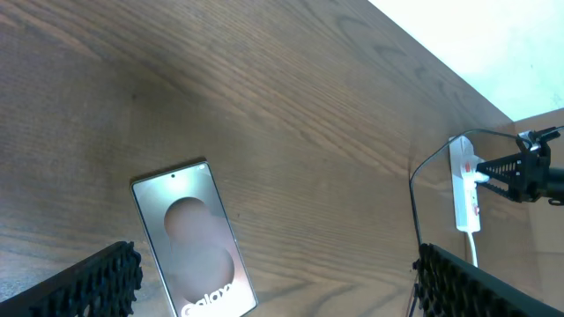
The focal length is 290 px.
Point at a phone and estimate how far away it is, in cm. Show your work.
Position in the image: (195, 247)
Edges: (155, 260), (232, 233)
Size in pixels = sqrt((232 - 155)^2 + (260 - 233)^2) = 82 px
Real size ≈ 7.6 cm
Distance from the camera = focal length * real size / size in pixels = 290 * 7.6 / 82 = 26.9 cm
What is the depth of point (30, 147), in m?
0.228
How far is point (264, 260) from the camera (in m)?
0.325
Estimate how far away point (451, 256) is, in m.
0.082
